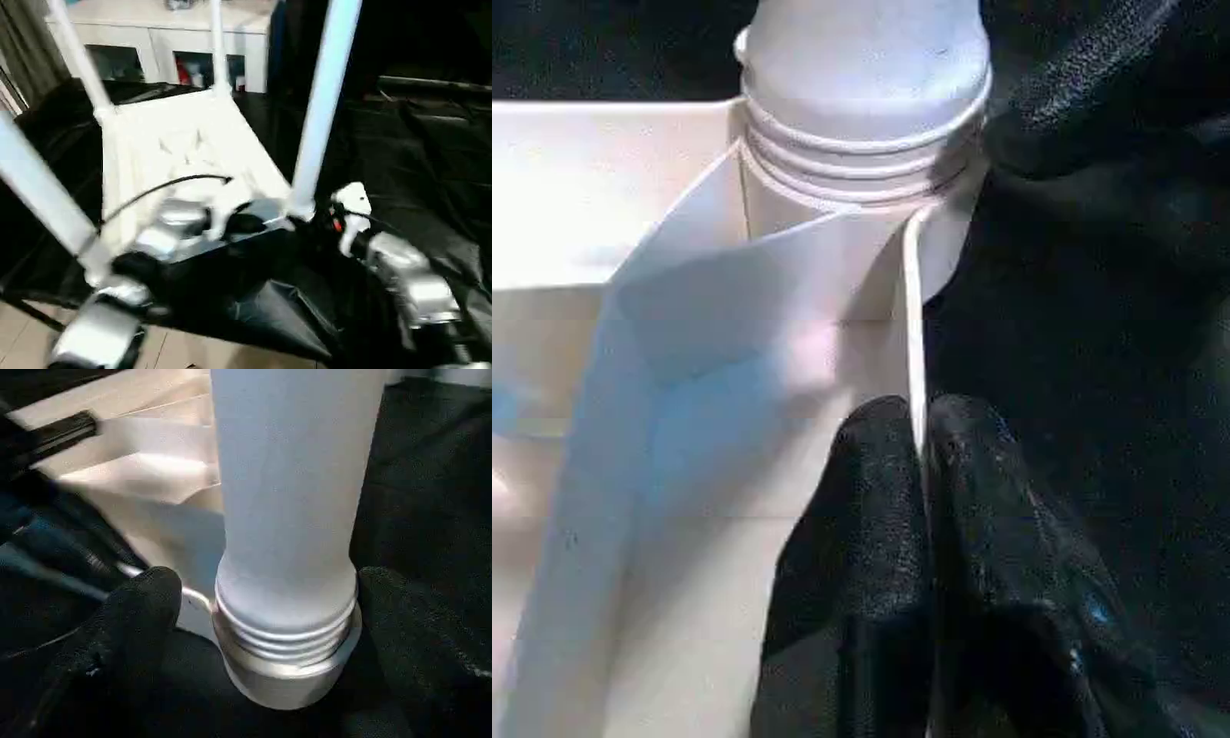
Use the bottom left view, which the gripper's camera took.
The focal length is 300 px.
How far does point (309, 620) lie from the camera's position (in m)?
0.08

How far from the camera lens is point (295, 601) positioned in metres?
0.08

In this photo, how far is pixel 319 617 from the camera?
0.267ft
